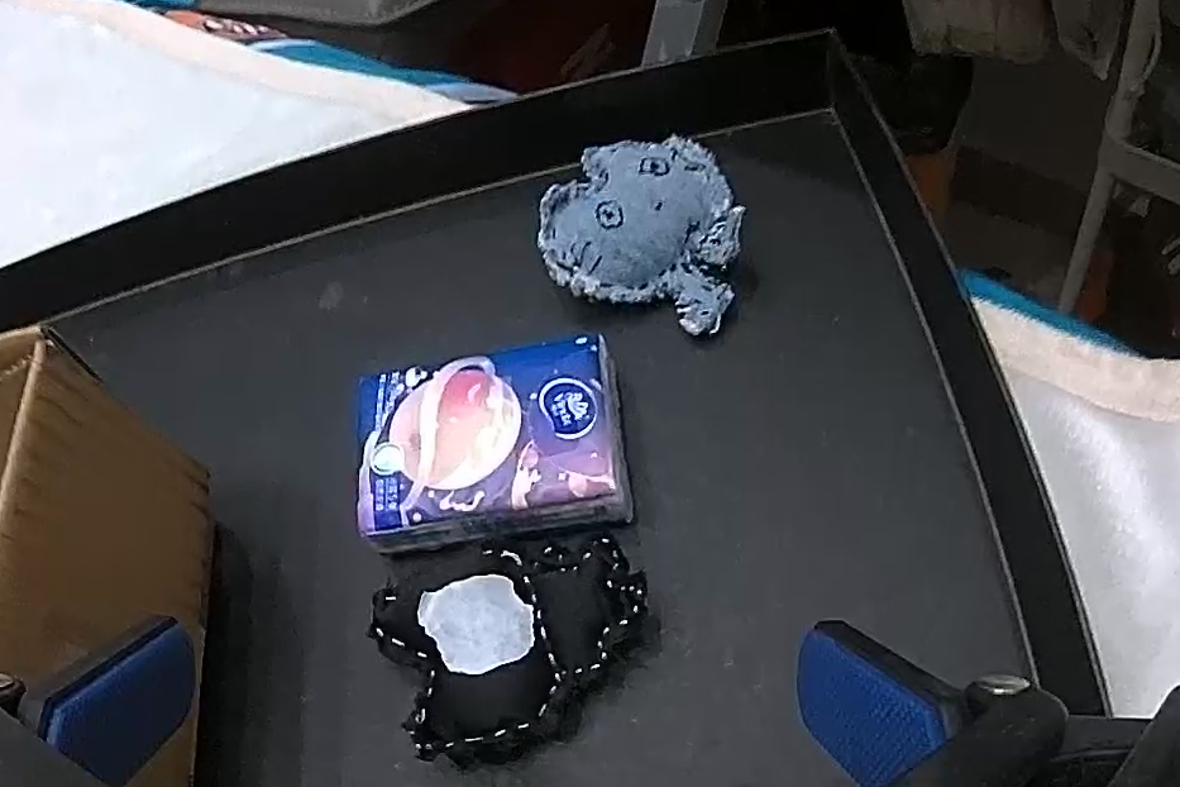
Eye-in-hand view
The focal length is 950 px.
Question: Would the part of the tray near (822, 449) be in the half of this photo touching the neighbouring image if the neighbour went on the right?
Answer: yes

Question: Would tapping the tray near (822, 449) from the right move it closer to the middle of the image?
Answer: yes

